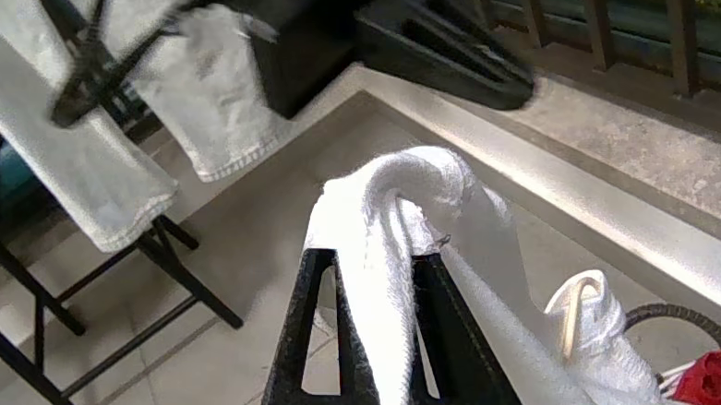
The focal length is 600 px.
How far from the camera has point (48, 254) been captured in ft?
5.090

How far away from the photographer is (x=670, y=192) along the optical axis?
75.0 cm

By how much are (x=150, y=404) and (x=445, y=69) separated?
4.138 feet

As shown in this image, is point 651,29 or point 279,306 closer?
point 651,29

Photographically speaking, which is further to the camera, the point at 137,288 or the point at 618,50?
the point at 137,288

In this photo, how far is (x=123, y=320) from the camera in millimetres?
1536

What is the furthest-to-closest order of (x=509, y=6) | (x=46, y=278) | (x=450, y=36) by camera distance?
(x=46, y=278)
(x=509, y=6)
(x=450, y=36)

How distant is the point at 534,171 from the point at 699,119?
0.341m

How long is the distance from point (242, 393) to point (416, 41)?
108.4 centimetres

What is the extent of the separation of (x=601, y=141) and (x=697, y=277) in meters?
0.224

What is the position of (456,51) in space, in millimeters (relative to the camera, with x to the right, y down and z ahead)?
(38, -62, 253)

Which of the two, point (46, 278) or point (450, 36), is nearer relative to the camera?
point (450, 36)

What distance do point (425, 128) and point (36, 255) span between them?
3.507 ft

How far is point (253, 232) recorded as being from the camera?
157.9 centimetres

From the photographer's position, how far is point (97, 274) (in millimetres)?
1607

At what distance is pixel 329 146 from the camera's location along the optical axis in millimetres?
1707

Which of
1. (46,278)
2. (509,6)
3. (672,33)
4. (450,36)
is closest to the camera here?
(450,36)

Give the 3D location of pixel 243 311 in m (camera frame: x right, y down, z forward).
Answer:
(-0.278, 0.257, 1.380)

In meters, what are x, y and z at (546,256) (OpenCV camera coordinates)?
(0.319, 0.096, 1.063)

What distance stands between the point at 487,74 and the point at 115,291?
1625 millimetres

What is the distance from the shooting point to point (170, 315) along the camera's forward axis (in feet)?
4.190

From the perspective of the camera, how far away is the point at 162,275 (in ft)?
5.321

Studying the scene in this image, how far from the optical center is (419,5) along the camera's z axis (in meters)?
0.263
